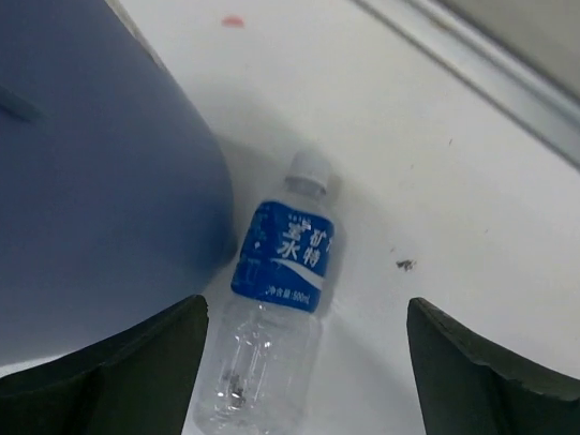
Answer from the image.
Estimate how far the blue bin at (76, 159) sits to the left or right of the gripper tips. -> Left 78mm.
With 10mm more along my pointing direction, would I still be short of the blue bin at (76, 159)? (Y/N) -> Y.
